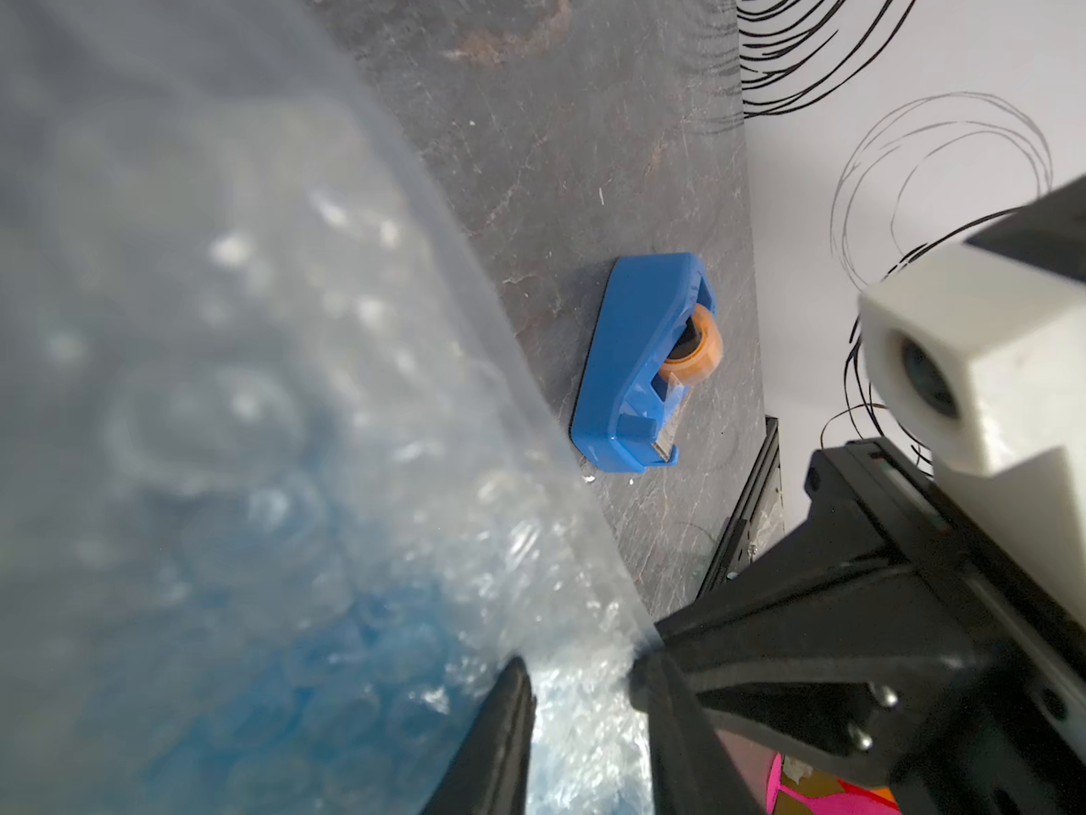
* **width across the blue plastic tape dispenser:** 7 cm
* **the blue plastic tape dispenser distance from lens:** 24 cm
